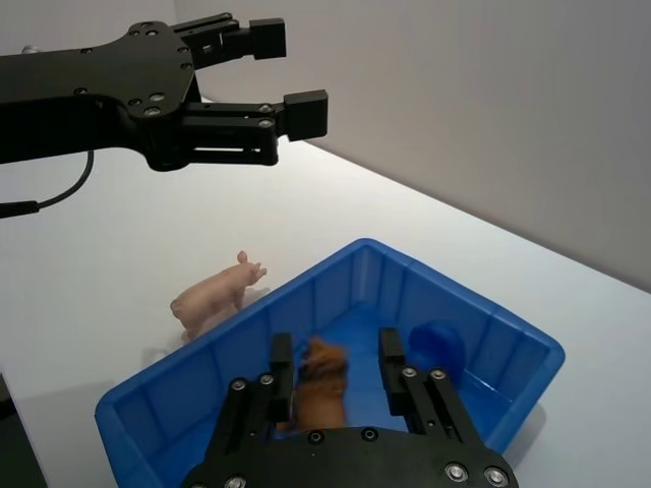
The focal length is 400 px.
**Question:** Give me the range from the camera to the box near (479, 306). A rough figure will do. Answer in a sentence. (Use None if it's out of view.)
**Answer:** The camera sees the box near (479, 306) at a depth of 29 cm.

